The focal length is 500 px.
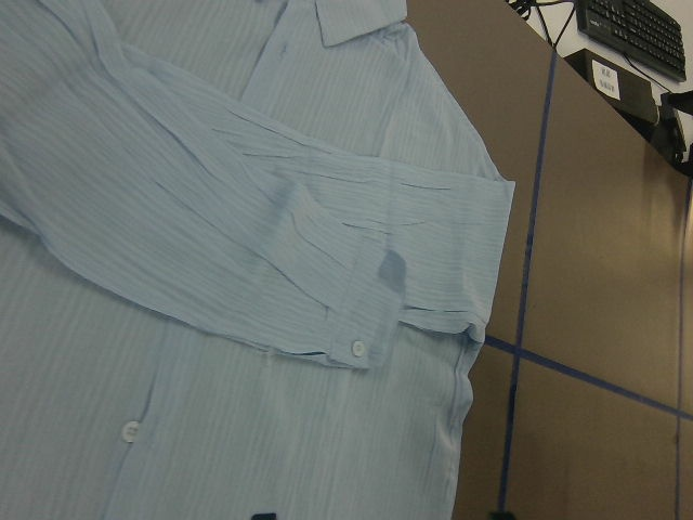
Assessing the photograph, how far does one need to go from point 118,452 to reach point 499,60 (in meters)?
0.548

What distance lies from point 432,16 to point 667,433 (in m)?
0.664

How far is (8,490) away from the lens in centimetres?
27.2

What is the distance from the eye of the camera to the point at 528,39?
0.626 metres

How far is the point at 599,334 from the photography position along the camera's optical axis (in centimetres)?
64.8

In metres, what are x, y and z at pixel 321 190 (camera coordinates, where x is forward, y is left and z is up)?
(0.415, 0.021, 0.060)

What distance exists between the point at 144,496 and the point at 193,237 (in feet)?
0.547

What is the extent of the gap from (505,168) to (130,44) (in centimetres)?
40.0

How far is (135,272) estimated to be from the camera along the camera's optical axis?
32.1 cm

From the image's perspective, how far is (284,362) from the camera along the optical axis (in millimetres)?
379

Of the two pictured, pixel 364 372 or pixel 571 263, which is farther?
pixel 571 263

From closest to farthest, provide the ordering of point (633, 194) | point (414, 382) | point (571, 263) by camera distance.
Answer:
point (414, 382), point (571, 263), point (633, 194)

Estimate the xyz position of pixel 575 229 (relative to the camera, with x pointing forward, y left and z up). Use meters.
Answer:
(0.642, -0.291, 0.043)

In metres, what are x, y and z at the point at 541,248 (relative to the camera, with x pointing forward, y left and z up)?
(0.593, -0.229, 0.017)

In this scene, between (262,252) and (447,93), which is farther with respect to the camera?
(447,93)

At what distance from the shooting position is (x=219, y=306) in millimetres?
350

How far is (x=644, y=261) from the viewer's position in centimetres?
74.8

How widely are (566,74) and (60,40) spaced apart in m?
0.607

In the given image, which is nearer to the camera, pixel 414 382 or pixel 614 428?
pixel 414 382

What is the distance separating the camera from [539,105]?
0.625 metres

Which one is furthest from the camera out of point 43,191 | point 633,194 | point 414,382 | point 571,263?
point 633,194

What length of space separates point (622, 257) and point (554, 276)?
0.174 meters

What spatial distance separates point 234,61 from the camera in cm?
38.3
